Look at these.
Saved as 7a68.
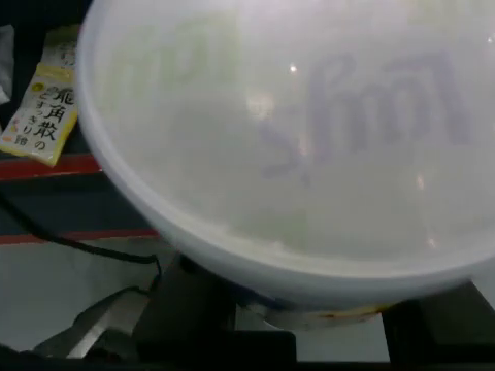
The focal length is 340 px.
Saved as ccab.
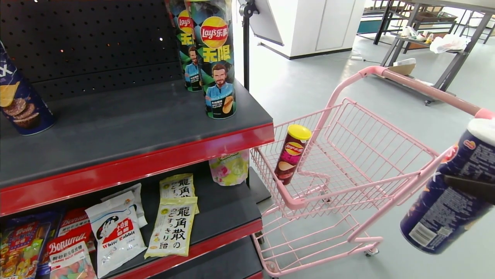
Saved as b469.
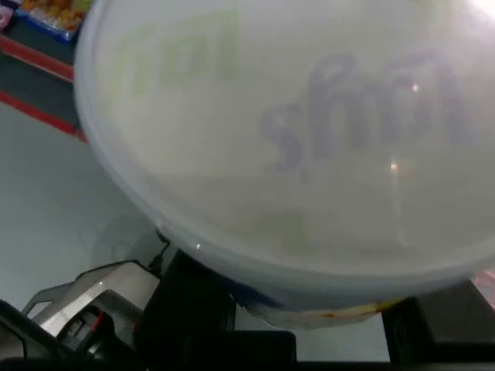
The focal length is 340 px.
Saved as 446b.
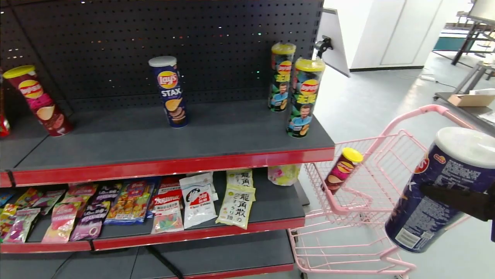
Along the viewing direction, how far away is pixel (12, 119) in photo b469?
1.343 m
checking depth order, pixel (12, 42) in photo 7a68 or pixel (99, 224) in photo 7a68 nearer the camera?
pixel (12, 42) in photo 7a68
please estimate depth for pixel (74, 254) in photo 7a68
1.096 m
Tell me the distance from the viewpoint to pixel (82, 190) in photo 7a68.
1.075 m
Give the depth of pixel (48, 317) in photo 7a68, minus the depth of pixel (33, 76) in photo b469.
-0.238 m
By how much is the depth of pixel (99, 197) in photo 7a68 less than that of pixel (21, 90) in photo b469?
0.229 m
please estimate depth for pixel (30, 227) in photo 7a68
1.068 m
